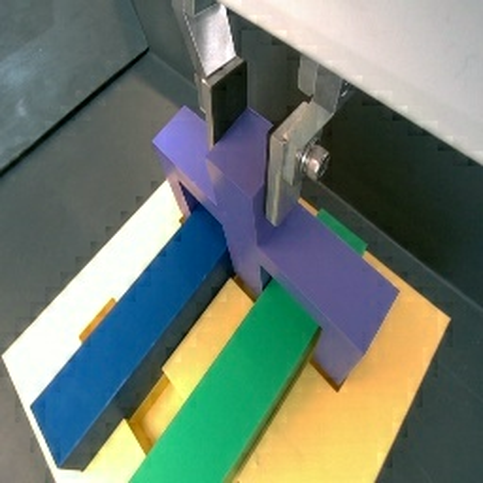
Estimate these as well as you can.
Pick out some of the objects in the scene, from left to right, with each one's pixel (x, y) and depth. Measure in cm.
- blue block: [106, 380], 17.8 cm
- yellow board: [121, 455], 18.4 cm
- yellow board: [193, 357], 20.3 cm
- green block: [212, 434], 15.3 cm
- yellow board: [321, 433], 17.6 cm
- green block: [355, 242], 19.5 cm

